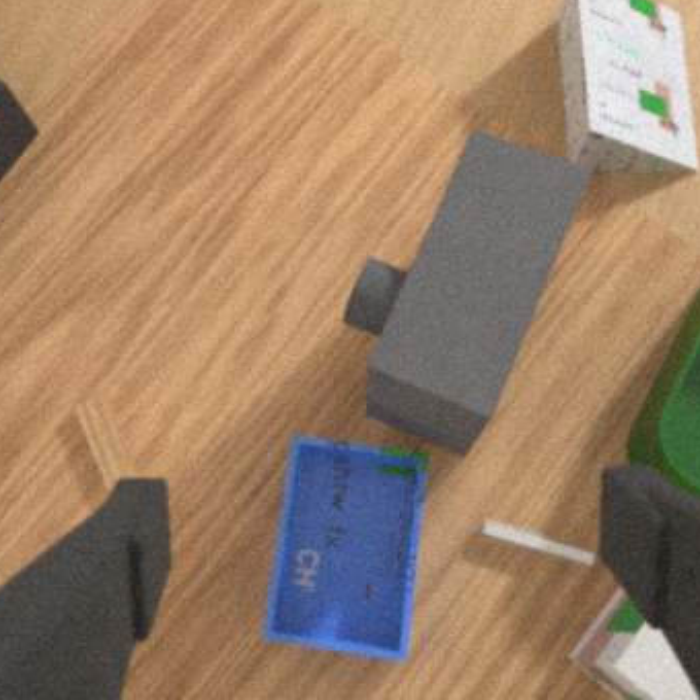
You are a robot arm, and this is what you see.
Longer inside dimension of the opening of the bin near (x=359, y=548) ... 73 millimetres
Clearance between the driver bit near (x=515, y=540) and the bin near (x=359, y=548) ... 25 millimetres
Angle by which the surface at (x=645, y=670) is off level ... 0°
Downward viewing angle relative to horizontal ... 75°
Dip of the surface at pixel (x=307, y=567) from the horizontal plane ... 0°
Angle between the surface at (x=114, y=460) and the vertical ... 90°
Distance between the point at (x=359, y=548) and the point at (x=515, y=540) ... 64 millimetres
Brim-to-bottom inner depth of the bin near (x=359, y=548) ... 23 millimetres
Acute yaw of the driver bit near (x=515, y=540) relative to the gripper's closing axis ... 18°
